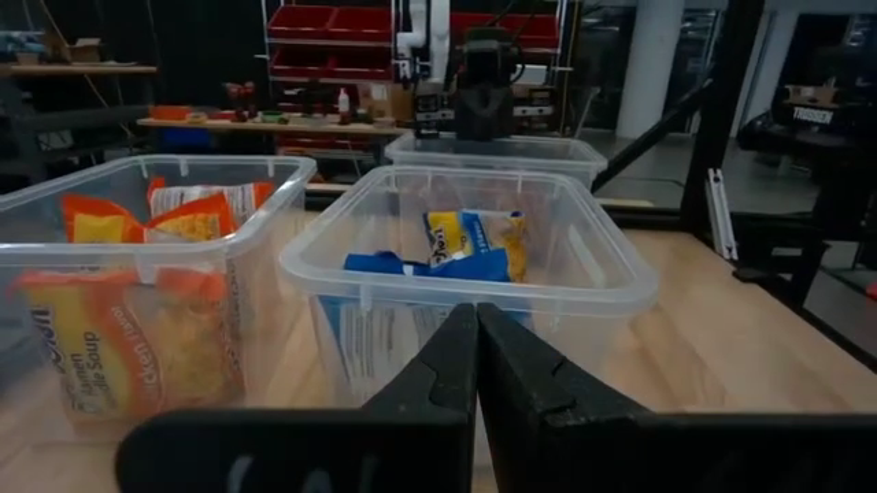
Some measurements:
[request] How far does the hand need to go straight ahead to be even with the orange-yellow Maruchan packet at pixel (99,221) in millimeters? Use a full sentence.
[reply] Along the gripper's pointing direction, the orange-yellow Maruchan packet at pixel (99,221) lies ahead of the fingertips by 206 millimeters.
[request] How far does the hand need to go straight ahead to be even with the orange Maruchan packet at pixel (199,221) in millimeters? Use a full sentence.
[reply] The orange Maruchan packet at pixel (199,221) lies ahead of the gripper tips, along the gripper axis, by 229 millimeters.
[request] gripper to the orange-yellow Maruchan packet at pixel (99,221): go left or go right? Use a full sentence.
[reply] From the hand's current position, the orange-yellow Maruchan packet at pixel (99,221) is to the left.
[request] Do I correct left or right to get aligned with the orange Maruchan packet at pixel (199,221)? Use a full sentence.
[reply] To reach the orange Maruchan packet at pixel (199,221), the hand has to go left.
